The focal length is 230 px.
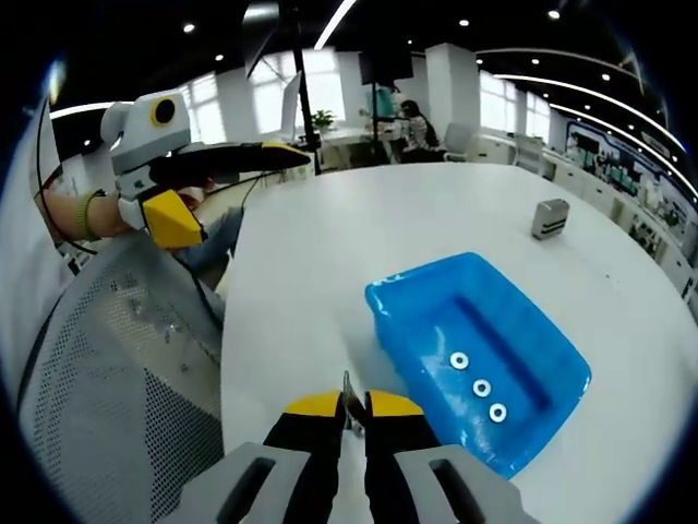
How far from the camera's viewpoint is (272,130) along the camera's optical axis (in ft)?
10.402

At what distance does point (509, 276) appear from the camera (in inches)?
9.75

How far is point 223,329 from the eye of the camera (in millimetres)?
232

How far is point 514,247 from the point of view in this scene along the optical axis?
0.972ft

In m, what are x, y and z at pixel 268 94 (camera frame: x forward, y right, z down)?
(2.745, -1.402, -3.107)

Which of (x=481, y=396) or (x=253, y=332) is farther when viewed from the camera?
(x=253, y=332)

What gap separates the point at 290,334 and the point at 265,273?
0.115 m

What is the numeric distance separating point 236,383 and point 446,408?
0.559ft

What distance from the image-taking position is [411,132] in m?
1.832

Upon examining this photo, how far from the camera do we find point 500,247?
0.297 metres

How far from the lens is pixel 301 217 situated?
0.414 metres

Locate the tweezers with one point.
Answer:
(346,391)

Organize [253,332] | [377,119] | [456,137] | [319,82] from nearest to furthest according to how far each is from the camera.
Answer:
[253,332]
[377,119]
[456,137]
[319,82]

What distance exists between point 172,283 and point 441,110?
4.069 metres

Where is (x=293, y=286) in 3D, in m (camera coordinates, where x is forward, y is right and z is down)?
(0.266, -0.069, 0.009)

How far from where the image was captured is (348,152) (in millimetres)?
2529

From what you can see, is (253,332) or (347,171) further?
(347,171)

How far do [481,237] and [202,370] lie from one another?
40.6cm
